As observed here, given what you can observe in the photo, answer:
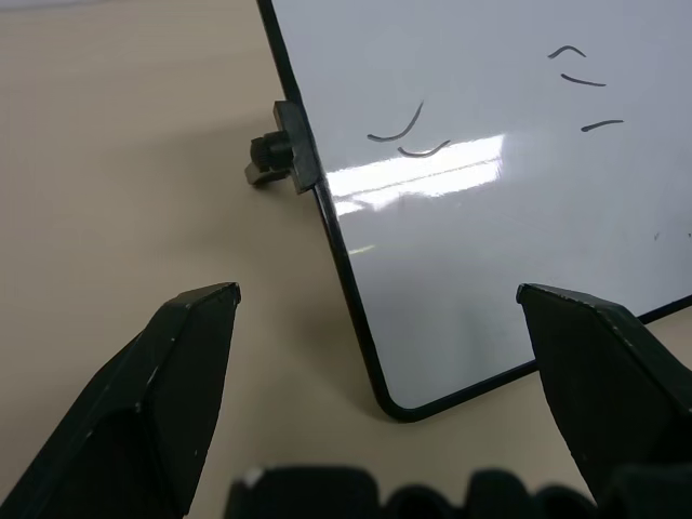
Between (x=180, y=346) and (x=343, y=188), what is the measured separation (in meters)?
0.090

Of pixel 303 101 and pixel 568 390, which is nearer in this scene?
pixel 568 390

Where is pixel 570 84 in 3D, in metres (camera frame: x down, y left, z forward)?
(-0.074, -0.094, 0.175)

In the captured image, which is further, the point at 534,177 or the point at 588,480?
the point at 534,177

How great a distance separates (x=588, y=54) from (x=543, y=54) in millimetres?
23

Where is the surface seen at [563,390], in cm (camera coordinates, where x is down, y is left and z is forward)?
(2.6, -4.4, 8.4)

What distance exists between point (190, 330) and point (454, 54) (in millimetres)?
145

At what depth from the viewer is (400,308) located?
147mm

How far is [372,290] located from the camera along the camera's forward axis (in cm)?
14.5

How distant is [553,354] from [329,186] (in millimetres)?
87

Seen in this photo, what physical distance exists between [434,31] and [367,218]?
0.079 meters

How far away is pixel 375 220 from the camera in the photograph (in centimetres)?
14.8

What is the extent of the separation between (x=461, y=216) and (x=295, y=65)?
7.8cm

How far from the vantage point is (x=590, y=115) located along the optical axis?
176 mm

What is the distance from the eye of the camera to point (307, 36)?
145 millimetres

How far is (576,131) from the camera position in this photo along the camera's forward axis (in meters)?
0.173

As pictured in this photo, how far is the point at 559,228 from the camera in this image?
16.5 cm

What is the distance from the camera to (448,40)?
16.2cm

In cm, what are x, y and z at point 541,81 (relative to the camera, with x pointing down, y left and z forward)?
(-7.4, -8.0, 17.2)

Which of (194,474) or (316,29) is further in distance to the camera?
(316,29)

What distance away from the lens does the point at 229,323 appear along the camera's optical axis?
10.0 cm
